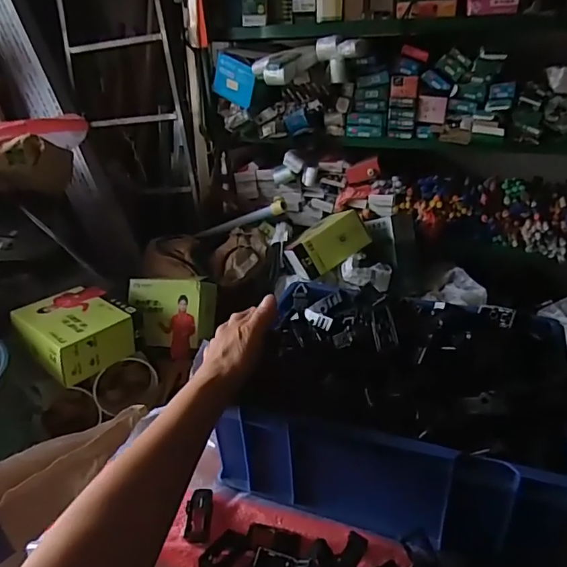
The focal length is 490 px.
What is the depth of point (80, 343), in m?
1.24
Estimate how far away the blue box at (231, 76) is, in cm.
171.9
